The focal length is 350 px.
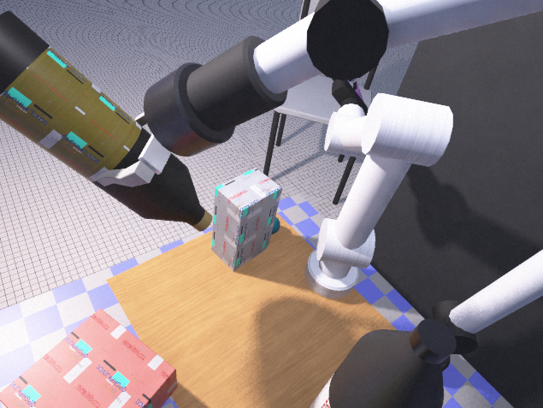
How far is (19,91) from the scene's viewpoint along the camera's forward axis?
1.062ft

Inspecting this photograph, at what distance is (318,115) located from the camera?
1503mm

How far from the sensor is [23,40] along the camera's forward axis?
323 millimetres

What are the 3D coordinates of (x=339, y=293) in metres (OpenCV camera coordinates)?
(0.123, 0.161, 0.636)

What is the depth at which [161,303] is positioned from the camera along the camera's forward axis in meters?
0.592

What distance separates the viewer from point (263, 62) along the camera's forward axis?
268 mm

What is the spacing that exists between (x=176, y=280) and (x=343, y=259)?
0.293 meters

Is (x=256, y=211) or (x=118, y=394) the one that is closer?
(x=118, y=394)

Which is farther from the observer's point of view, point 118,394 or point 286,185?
point 286,185

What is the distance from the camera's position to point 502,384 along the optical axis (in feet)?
2.815

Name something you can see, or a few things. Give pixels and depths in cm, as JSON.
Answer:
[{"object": "box", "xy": [244, 217], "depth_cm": 56.3}, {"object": "bottle", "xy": [392, 370], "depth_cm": 29.4}]

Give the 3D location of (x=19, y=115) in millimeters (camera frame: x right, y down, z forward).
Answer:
(-239, -84, 336)

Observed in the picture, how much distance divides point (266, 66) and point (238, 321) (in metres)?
0.444

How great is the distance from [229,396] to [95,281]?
0.966ft

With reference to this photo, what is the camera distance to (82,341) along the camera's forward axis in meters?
0.464

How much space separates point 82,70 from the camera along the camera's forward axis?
7.804 ft

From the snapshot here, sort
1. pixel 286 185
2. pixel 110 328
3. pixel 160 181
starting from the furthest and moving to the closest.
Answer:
pixel 286 185 > pixel 110 328 > pixel 160 181

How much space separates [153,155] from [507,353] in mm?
911
